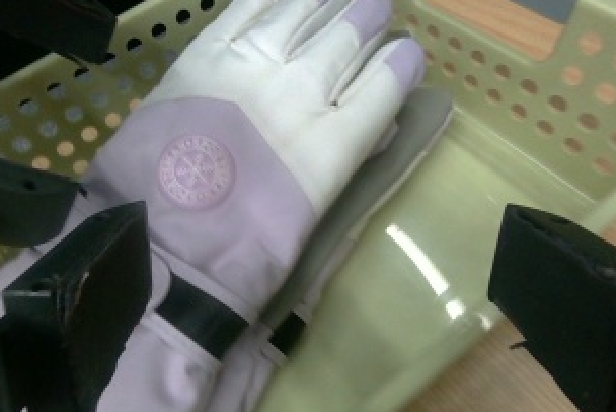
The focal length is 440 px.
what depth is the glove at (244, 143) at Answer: ~0.178 m
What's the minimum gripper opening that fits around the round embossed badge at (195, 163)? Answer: ~0.029 m
